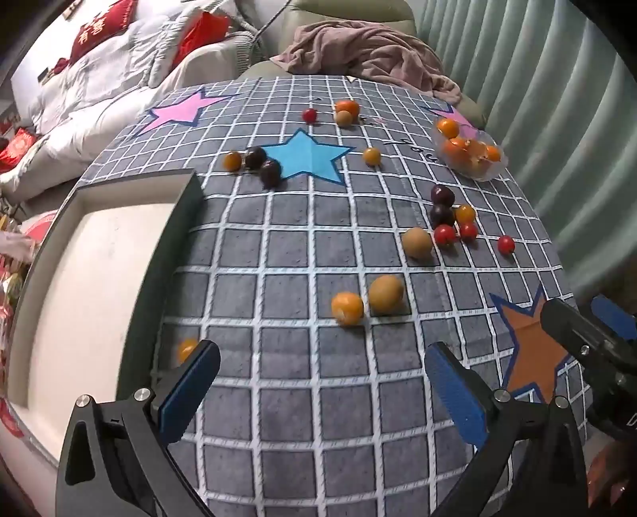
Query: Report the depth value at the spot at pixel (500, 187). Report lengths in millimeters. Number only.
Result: 294
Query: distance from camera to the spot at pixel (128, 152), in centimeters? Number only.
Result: 27.8
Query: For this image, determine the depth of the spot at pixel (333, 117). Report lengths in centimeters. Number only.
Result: 33.8
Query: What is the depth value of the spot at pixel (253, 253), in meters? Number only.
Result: 0.196
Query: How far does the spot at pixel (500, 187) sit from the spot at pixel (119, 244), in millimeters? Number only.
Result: 508
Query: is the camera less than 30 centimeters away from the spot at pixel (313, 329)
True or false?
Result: true
